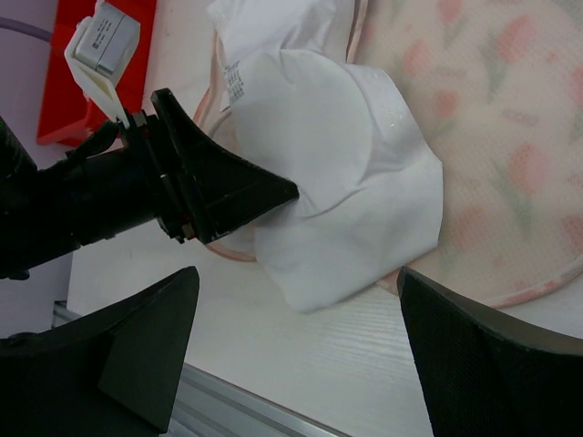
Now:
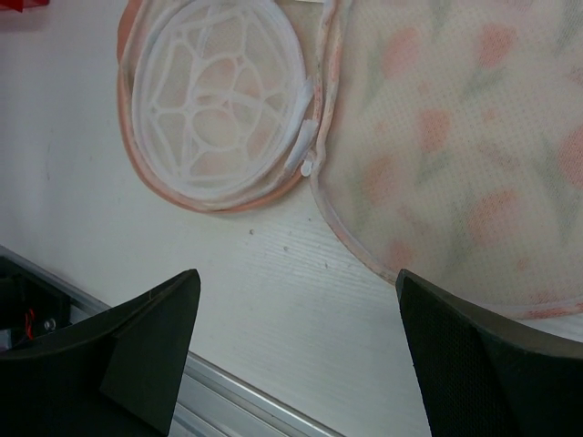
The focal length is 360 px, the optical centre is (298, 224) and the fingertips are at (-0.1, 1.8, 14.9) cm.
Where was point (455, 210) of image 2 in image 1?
[439, 227]
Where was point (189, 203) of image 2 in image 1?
[238, 256]
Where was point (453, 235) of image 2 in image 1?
[440, 247]
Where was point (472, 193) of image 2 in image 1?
[449, 212]
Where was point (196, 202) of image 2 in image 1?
[242, 254]
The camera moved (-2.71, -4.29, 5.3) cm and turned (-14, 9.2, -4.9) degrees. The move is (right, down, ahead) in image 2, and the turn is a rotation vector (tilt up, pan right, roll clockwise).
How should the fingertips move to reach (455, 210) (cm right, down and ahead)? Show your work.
Match in image 1: (439, 227)
Lens distortion: small
With the camera's turn undone = (439, 227) rotated by (14, -9.2, 4.9) degrees = (381, 149)
Disparity in x = 381 - 455 = -74 px
Pixels from centre = 381 - 298 = 83 px
Depth = (focal length · move right - pixels from centre · move ahead) / disparity = (360 · (-2.71) - 83 · 5.3) / (-74) = (-975.6 - 439.9) / (-74) = -1415.5 / (-74) = 19.1 cm
Right of the camera = (x - centre x) · depth / focal length = (455 - 298) · 19.1 / 360 = 8.3 cm
Down from the camera = (y - centre y) · depth / focal length = (210 - 224) · 19.1 / 360 = -0.7 cm
Offset = (right, down, depth) - fingertips = (8.3, -0.7, 19.1) - (-0.1, 1.8, 14.9) = (8.4, -2.5, 4.2) cm
Between the fingers? no
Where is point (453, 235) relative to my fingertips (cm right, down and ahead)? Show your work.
Match in image 1: (440, 247)
Lens distortion: small
With the camera's turn undone = (440, 247) rotated by (14, -9.2, 4.9) degrees = (379, 169)
Disparity in x = 379 - 453 = -74 px
Pixels from centre = 379 - 298 = 81 px
Depth = (focal length · move right - pixels from centre · move ahead) / disparity = (360 · (-2.71) - 81 · 5.3) / (-74) = (-975.6 - 429.3) / (-74) = -1404.9 / (-74) = 19.0 cm
Right of the camera = (x - centre x) · depth / focal length = (453 - 298) · 19.0 / 360 = 8.2 cm
Down from the camera = (y - centre y) · depth / focal length = (235 - 224) · 19.0 / 360 = 0.6 cm
Offset = (right, down, depth) - fingertips = (8.2, 0.6, 19.0) - (-0.1, 1.8, 14.9) = (8.3, -1.2, 4.1) cm
Between the fingers? no
